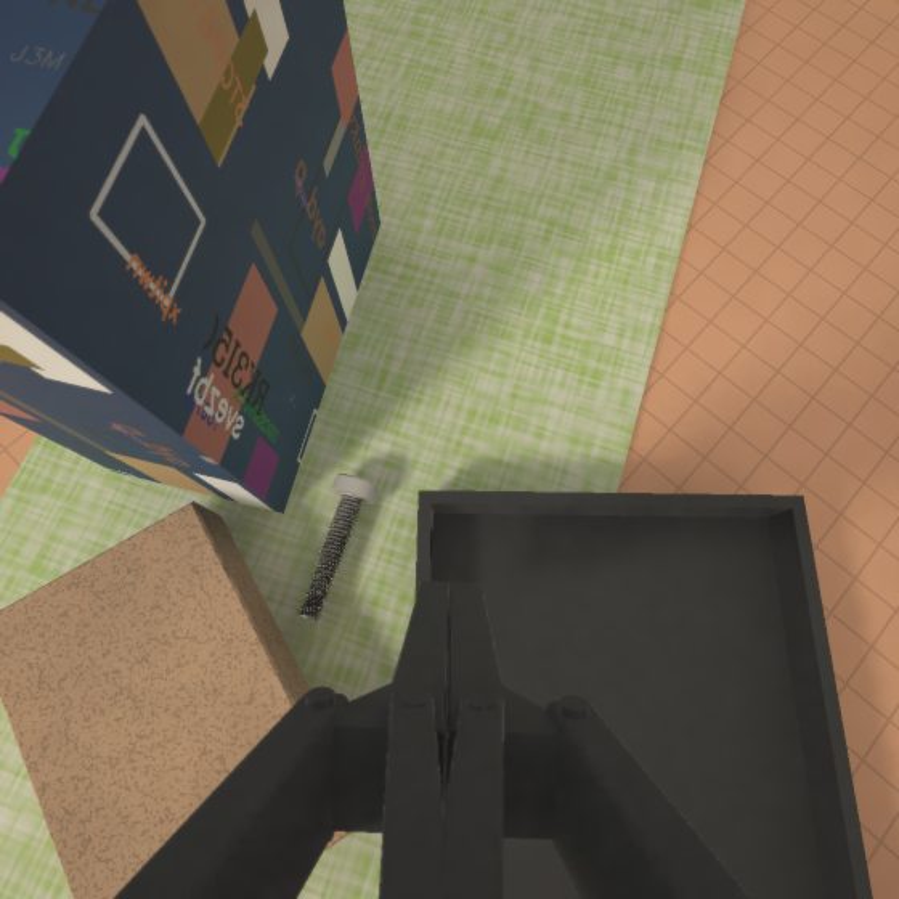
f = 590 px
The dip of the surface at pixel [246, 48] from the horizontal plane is 90°.
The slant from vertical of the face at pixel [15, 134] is 90°.
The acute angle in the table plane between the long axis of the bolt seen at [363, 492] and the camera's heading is 17°.
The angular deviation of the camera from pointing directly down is 18°.
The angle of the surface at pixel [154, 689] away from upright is 90°.
